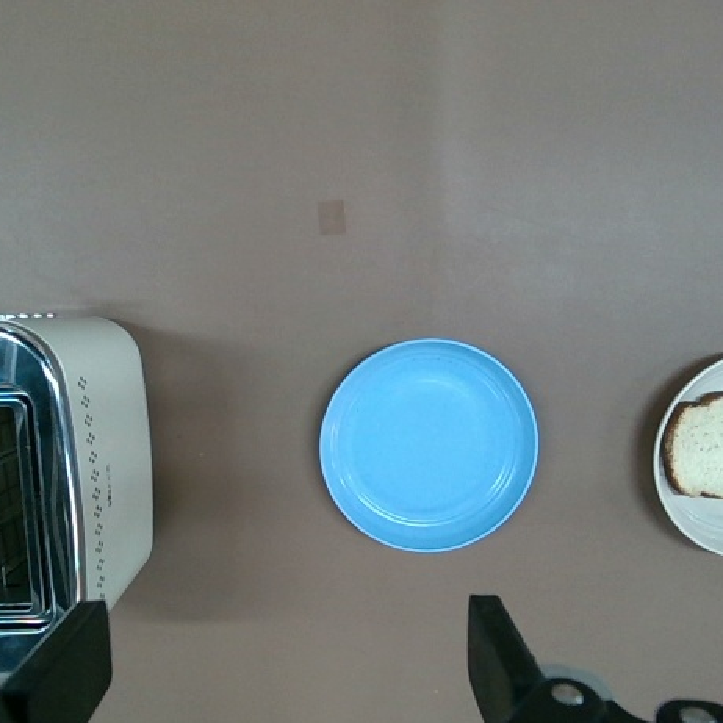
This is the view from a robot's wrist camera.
### To tow the toaster closer to the centre of the photo, which side of it should the rope be tied to, left or right?
right

### If this image were rotated 180 degrees, which side of the gripper would the toaster be on, left or right?
right

